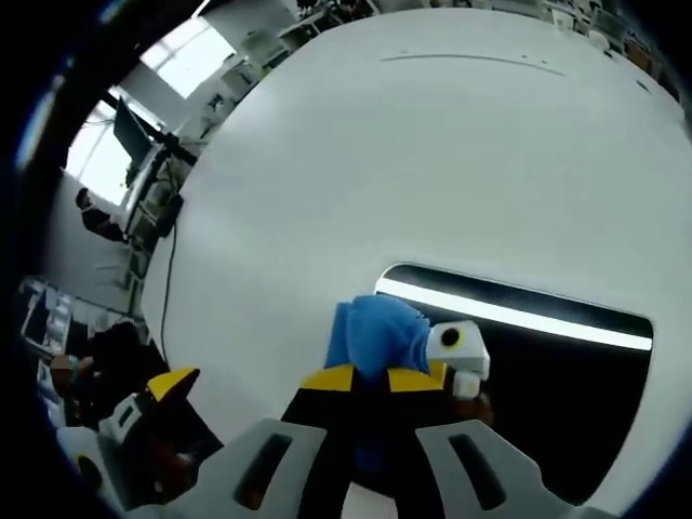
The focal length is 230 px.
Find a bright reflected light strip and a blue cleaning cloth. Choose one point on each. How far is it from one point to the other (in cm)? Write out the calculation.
Bright reflected light strip: pixel (477, 308), depth ≈ 12.0 cm
Blue cleaning cloth: pixel (378, 332), depth ≈ 10.6 cm
Difference in the image plane ≈ 6.0 cm
Depth difference = 12.0 - 10.6 = 1.4 cm
Distance = √(difference in the image plane² + depth difference²) = √(6.0² + 1.4²) = 6.2 cm
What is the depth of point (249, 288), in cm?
20.1
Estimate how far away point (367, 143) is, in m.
0.204
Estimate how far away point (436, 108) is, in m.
0.188
